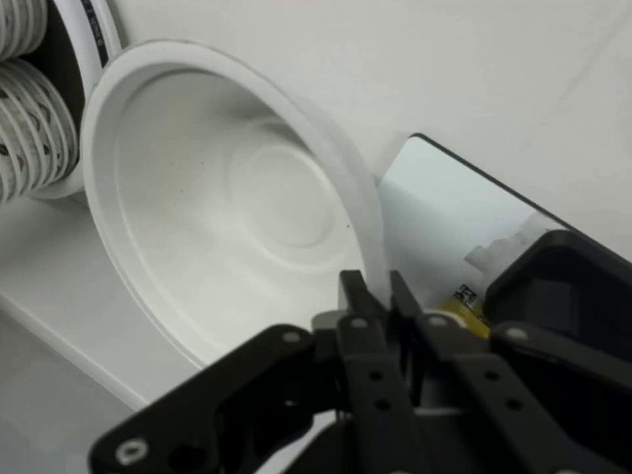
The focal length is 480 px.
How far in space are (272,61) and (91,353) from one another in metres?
0.240

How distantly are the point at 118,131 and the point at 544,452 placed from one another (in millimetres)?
190

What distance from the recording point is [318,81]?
0.253 m

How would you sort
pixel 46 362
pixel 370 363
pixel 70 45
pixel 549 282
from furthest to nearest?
1. pixel 46 362
2. pixel 70 45
3. pixel 549 282
4. pixel 370 363

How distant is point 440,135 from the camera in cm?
24.2

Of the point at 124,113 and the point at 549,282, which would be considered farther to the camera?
the point at 549,282

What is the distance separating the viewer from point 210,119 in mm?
208

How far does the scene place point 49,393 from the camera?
0.316 metres

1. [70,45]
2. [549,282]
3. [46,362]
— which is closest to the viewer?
[549,282]

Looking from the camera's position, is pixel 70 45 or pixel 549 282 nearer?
pixel 549 282

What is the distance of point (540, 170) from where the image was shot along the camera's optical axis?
9.06 inches

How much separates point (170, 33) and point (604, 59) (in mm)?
218

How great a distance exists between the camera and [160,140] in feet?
0.695

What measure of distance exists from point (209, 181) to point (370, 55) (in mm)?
98

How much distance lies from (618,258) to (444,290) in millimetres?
86

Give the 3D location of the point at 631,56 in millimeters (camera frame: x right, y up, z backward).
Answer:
(121, 69, -195)

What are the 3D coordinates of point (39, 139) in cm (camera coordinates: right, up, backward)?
(-18.2, 6.4, -30.9)

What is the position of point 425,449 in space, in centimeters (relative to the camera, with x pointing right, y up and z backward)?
(1.7, -3.4, -7.8)

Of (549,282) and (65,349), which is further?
(65,349)

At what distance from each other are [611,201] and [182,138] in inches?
7.63

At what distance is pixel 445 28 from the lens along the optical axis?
0.215 metres

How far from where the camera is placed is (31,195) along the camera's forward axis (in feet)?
1.258

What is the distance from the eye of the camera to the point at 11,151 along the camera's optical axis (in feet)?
0.963
